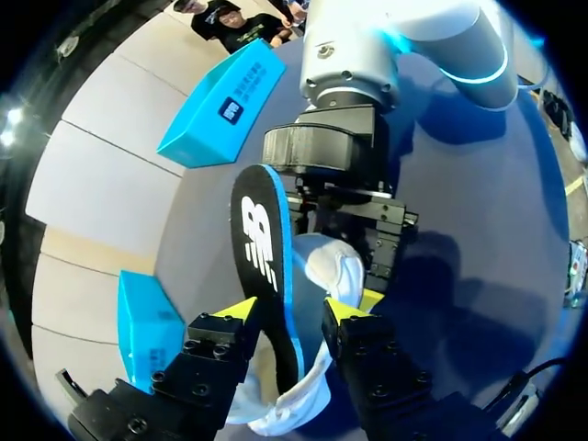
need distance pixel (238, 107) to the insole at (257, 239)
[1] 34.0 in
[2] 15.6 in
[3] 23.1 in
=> [2] 15.6 in
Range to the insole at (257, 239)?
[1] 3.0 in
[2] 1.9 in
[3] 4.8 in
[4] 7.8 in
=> [3] 4.8 in
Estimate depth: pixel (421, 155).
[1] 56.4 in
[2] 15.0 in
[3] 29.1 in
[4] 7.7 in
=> [4] 7.7 in
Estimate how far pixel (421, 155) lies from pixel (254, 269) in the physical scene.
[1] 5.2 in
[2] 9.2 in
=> [2] 9.2 in
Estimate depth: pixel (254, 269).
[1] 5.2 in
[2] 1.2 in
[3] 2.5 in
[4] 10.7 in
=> [1] 5.2 in
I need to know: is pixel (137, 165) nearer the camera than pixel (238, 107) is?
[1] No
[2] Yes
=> [1] No
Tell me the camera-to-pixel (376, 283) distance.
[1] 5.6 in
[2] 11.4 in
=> [1] 5.6 in
